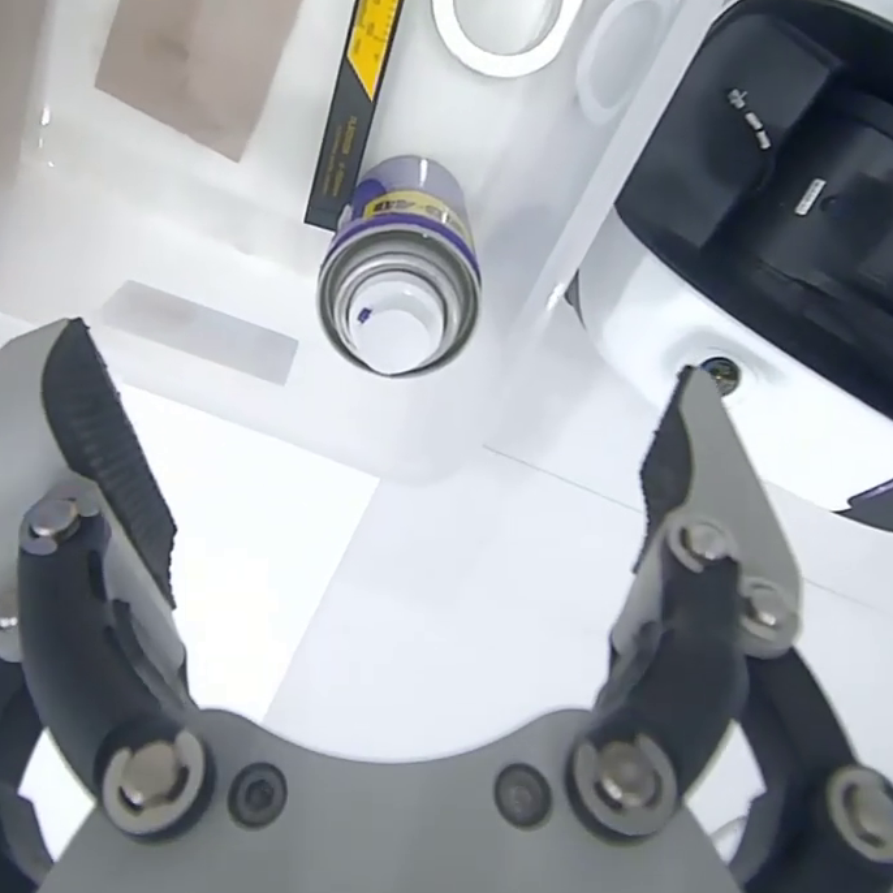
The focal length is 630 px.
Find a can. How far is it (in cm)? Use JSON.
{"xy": [400, 266], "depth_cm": 15.3}
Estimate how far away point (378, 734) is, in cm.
132.1
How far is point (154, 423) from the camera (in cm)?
29.3
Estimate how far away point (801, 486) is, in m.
0.735
